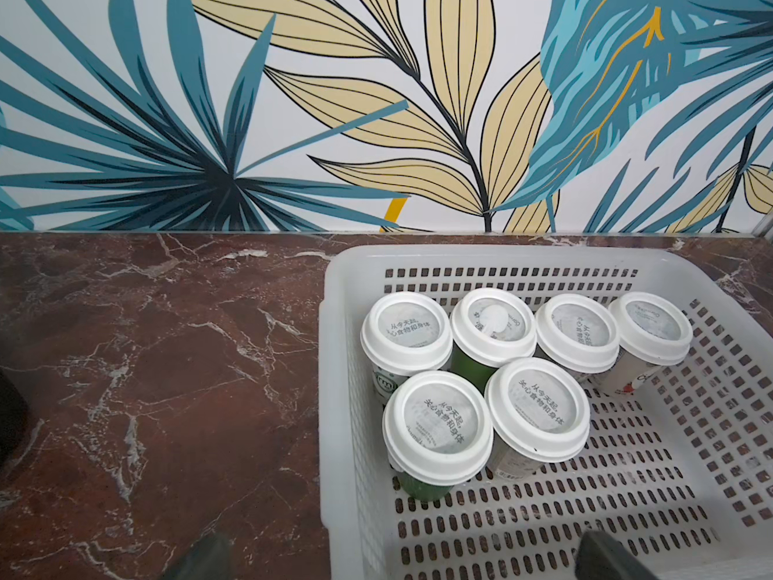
The left/right gap between the gripper fingers and the pale grey-white perforated plastic basket at (688, 474) measures 25cm to the right.
Depth-wise, along the approach, the pale grey-white perforated plastic basket at (688, 474) lies in front of the fingers by 19cm.
